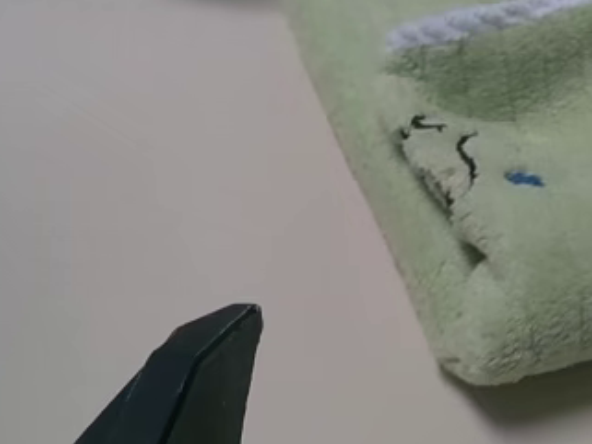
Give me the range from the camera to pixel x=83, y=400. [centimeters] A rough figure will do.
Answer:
around 18 cm
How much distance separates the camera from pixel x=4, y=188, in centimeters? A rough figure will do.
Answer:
around 25 cm
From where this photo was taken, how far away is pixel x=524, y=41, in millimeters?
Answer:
around 209 mm
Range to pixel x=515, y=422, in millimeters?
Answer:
around 171 mm
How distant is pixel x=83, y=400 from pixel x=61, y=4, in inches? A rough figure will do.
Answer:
around 9 in
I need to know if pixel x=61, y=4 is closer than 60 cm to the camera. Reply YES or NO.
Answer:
YES
